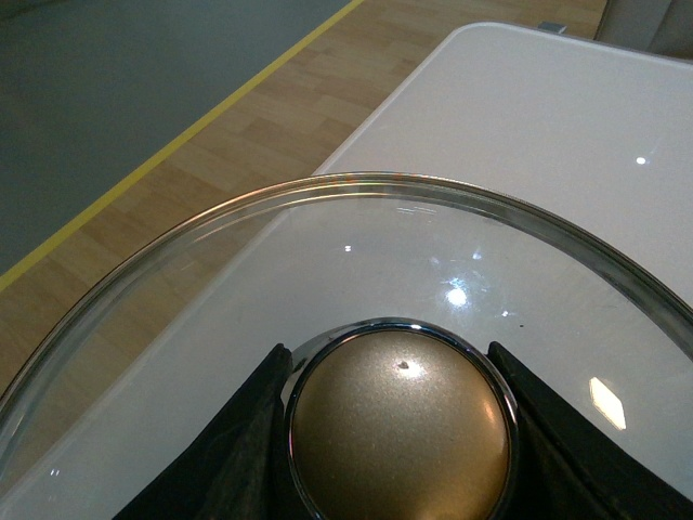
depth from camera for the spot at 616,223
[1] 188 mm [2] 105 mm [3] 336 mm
3

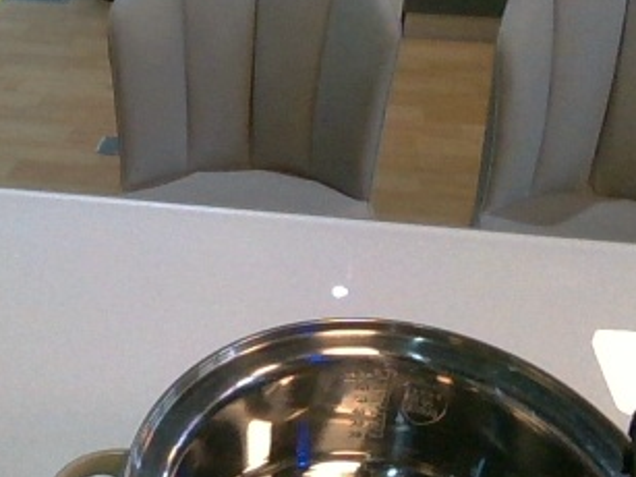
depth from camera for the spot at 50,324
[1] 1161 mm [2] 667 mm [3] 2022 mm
2

